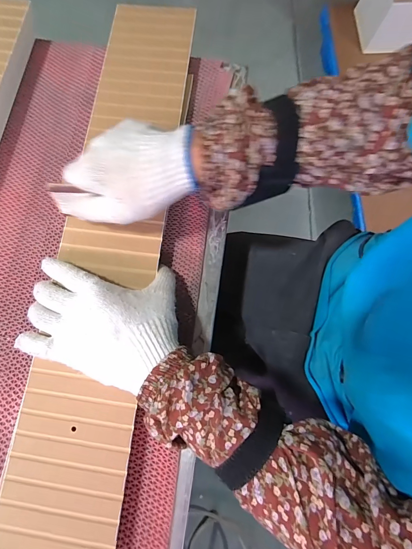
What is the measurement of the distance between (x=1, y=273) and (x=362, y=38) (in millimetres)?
1443

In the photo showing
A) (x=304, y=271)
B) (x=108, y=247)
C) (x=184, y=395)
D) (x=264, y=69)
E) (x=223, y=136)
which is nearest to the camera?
(x=184, y=395)

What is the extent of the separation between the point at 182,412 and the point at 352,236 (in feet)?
1.30

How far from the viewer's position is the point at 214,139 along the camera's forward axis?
0.898 feet

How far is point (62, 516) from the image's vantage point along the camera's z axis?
0.810 feet

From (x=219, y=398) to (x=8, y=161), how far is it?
0.40 metres

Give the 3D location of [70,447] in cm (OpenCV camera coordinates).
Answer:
(-13.1, 16.7, 26.7)

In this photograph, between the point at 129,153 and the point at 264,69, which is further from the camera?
the point at 264,69

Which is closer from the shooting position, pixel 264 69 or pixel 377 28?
pixel 377 28

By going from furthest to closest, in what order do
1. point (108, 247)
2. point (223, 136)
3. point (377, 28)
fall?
point (377, 28) > point (108, 247) > point (223, 136)

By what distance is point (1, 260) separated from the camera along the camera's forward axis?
0.35 meters

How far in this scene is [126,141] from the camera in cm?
28.4

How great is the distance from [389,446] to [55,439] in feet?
0.95

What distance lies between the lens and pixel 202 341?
351 millimetres

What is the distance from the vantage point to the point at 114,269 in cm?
33.4

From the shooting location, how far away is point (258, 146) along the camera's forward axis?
0.902ft

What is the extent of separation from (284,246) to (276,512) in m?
0.36

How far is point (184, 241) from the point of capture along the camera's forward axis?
1.270 ft

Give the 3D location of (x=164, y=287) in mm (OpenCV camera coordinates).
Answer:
(-46, 15, 315)

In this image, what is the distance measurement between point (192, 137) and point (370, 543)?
1.034ft

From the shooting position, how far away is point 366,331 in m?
0.35

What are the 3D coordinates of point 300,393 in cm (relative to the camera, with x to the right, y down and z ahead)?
(11.2, 15.0, 40.3)

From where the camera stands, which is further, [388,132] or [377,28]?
[377,28]
